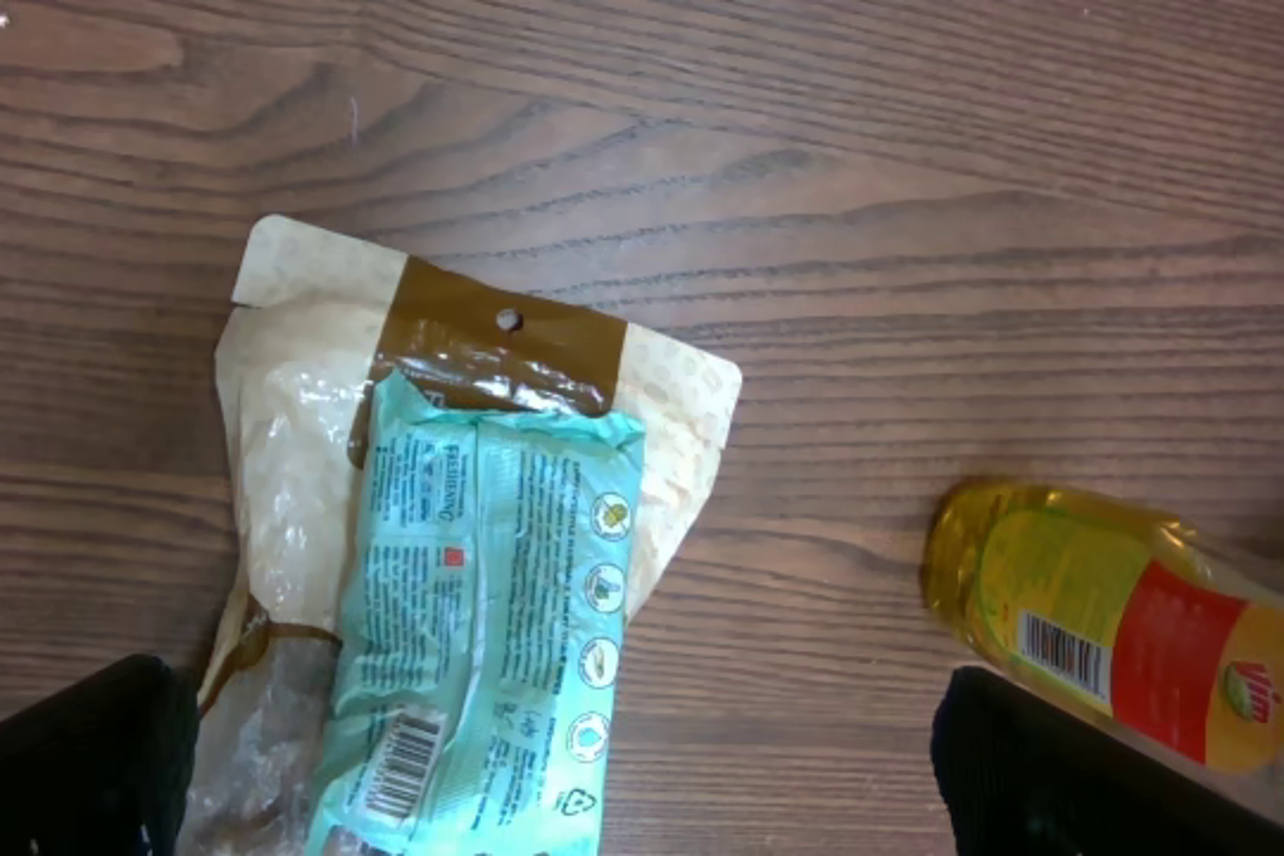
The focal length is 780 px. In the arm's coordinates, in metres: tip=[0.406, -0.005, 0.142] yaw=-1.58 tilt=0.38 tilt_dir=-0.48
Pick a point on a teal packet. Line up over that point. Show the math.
Teal packet: at (481, 617)
Going straight down, the gripper lands at: (477, 510)
Error right in the image: about 0.000 m
Error up in the image: about -0.028 m
Image right, in the arm's axes = (cos(yaw), sin(yaw)) = (cos(-1.58), sin(-1.58)) = (-0.009, -1.000)
Image up, in the arm's axes = (-sin(yaw), cos(yaw)) = (1.000, -0.009)
Move = error right * image right + error up * image up = 0.000 * (-0.009, -1.000) + (-0.028) * (1.000, -0.009) = (-0.028, 0.000) m
New position = tip + move = (0.406, -0.005) + (-0.028, 0.000) = (0.378, -0.005) m
Distance to move = sqrt((-0.028)^2 + 0.000^2) = 0.028 m
Lined up before the move (within 0.02 m)? 0.028 >= 0.02, so no
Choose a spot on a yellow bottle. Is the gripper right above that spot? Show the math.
Yellow bottle: at (1121, 633)
Going straight down, the gripper lands at: (477, 510)
Error right in the image: about 0.174 m
Error up in the image: about -0.034 m
Image right, in the arm's axes = (cos(yaw), sin(yaw)) = (cos(-1.58), sin(-1.58)) = (-0.009, -1.000)
Image up, in the arm's axes = (-sin(yaw), cos(yaw)) = (1.000, -0.009)
Move = error right * image right + error up * image up = 0.174 * (-0.009, -1.000) + (-0.034) * (1.000, -0.009) = (-0.036, -0.174) m
New position = tip + move = (0.406, -0.005) + (-0.036, -0.174) = (0.370, -0.179) m
Distance to move = sqrt((-0.036)^2 + (-0.174)^2) = 0.178 m
Lined up (within 0.02 m)? 0.178 >= 0.02, so no
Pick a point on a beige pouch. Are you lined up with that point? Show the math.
Beige pouch: at (305, 476)
Going straight down, the gripper lands at: (477, 510)
Error right in the image: about -0.045 m
Error up in the image: about 0.007 m
Image right, in the arm's axes = (cos(yaw), sin(yaw)) = (cos(-1.58), sin(-1.58)) = (-0.009, -1.000)
Image up, in the arm's axes = (-sin(yaw), cos(yaw)) = (1.000, -0.009)
Move = error right * image right + error up * image up = -0.045 * (-0.009, -1.000) + 0.007 * (1.000, -0.009) = (0.007, 0.045) m
New position = tip + move = (0.406, -0.005) + (0.007, 0.045) = (0.413, 0.040) m
Distance to move = sqrt(0.007^2 + 0.045^2) = 0.046 m
Lined up (within 0.02 m)? 0.046 >= 0.02, so no
